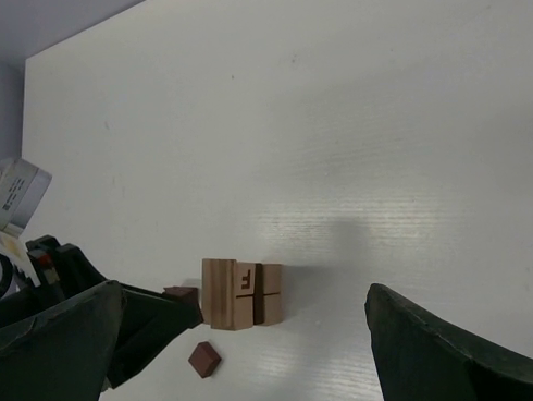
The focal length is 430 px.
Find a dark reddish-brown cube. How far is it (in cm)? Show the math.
Pixel: (203, 361)
Opposite edges: (195, 348), (214, 371)
Size in pixels = sqrt((214 - 195)^2 + (371 - 348)^2) = 30 px
Actual size ≈ 3.3 cm
Depth = focal length * actual size / size in pixels = 430 * 3.3 / 30 = 47.3 cm
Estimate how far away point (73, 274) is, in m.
0.262
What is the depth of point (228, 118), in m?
0.496
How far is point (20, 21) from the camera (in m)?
0.670
